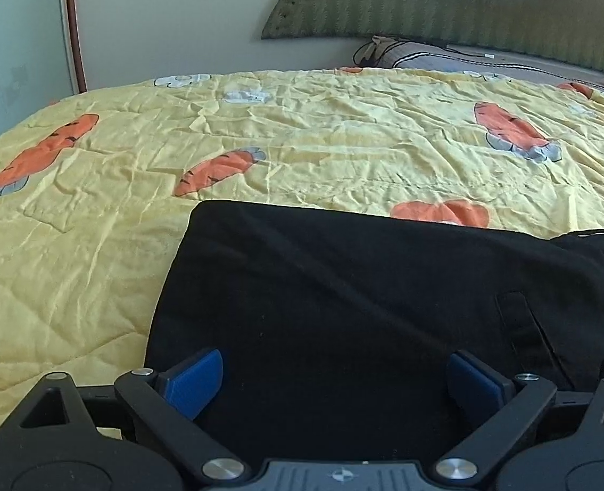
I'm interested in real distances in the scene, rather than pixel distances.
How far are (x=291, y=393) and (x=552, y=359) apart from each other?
111 mm

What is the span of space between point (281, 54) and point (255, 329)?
4.562 ft

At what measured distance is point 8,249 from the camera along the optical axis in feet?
0.858

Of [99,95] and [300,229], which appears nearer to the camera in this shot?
[300,229]

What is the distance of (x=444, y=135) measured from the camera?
0.405 meters

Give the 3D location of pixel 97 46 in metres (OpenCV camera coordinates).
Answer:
(-0.817, -0.779, 1.264)

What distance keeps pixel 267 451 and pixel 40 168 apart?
416 millimetres

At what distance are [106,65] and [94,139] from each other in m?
1.182

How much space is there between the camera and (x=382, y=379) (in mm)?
144

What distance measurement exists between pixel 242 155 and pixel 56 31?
1.329 metres

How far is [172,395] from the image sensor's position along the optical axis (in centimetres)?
10.5

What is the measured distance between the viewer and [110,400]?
8.7cm

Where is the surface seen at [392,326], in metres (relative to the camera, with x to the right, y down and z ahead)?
(0.038, 0.034, 0.161)

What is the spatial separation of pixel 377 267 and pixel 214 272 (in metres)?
0.080

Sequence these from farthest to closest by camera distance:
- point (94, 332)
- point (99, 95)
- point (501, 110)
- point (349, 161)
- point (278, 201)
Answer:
point (99, 95) → point (501, 110) → point (349, 161) → point (278, 201) → point (94, 332)

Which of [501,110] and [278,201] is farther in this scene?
[501,110]

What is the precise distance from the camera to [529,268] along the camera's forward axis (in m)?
0.174

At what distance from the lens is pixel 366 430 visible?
13.1cm

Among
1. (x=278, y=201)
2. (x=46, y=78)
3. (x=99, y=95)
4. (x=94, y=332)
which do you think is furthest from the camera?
(x=46, y=78)

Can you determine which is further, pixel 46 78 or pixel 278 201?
pixel 46 78

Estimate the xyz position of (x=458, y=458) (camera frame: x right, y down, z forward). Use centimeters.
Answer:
(2.7, 3.8, 5.9)

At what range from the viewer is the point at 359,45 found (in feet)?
4.300

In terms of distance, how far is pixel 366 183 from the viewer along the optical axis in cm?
32.6
